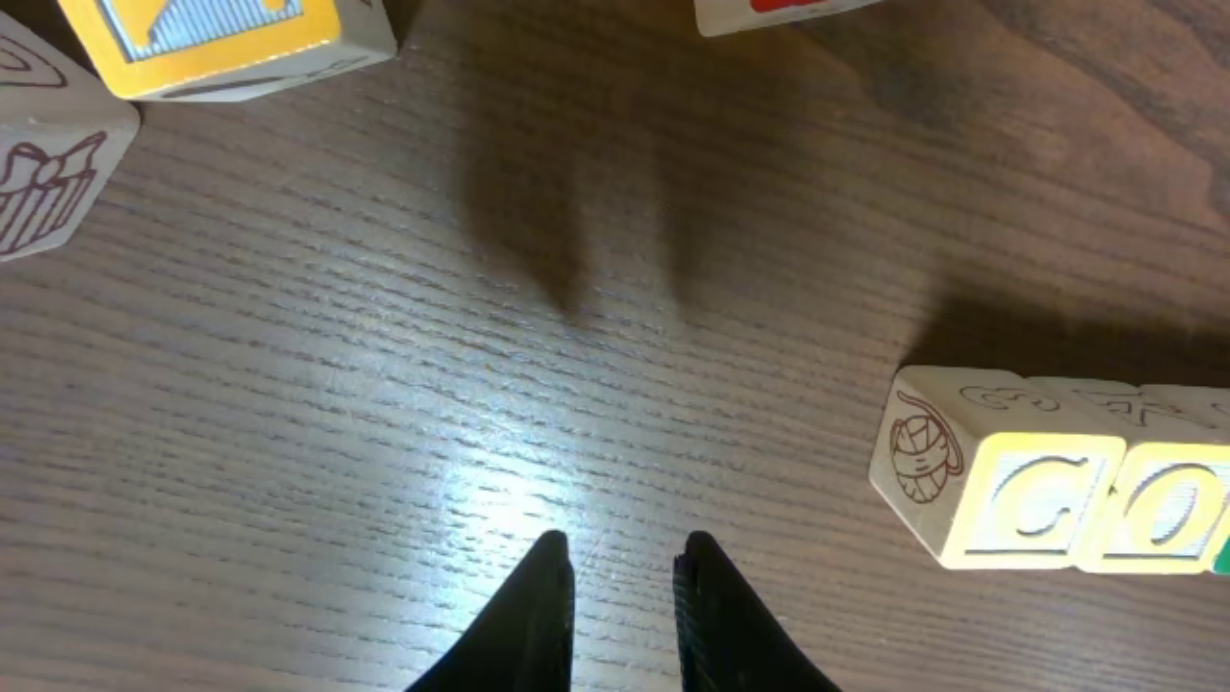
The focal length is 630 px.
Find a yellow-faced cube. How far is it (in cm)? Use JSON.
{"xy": [1159, 529], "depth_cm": 12.1}
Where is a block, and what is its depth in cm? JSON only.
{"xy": [992, 462], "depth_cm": 11.1}
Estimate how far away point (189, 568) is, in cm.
13.6
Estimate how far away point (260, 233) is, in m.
0.11
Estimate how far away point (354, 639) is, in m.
0.15
